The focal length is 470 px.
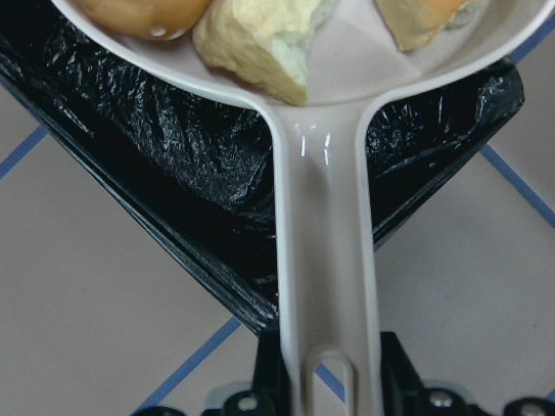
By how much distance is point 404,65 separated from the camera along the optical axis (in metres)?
0.22

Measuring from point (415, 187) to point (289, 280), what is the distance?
18.7 cm

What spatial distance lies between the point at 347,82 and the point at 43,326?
348 mm

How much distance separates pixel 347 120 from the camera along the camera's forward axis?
0.16m

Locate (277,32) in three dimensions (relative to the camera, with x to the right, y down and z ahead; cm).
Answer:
(0.0, -7.3, 19.5)

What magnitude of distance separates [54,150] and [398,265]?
0.31m

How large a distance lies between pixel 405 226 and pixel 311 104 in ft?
0.73

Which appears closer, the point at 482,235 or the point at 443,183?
the point at 443,183

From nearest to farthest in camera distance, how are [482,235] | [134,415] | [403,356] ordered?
[134,415]
[403,356]
[482,235]

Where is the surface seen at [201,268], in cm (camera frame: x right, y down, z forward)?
(-4.9, 3.9, 31.1)

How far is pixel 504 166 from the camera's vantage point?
402 millimetres

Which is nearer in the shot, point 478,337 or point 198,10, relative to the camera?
point 198,10

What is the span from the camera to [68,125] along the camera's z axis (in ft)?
1.05

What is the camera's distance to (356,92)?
0.21 meters

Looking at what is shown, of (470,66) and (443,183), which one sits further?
(443,183)

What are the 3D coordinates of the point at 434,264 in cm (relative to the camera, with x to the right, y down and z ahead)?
(13.5, 4.8, 40.4)

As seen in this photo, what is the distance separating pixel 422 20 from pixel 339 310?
0.447ft

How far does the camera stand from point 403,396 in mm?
121

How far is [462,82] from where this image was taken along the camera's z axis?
29.7 centimetres

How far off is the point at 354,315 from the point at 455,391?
1.47 inches

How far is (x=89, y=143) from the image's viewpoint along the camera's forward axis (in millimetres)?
320

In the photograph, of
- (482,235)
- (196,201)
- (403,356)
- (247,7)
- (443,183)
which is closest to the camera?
(403,356)

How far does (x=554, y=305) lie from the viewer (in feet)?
1.32
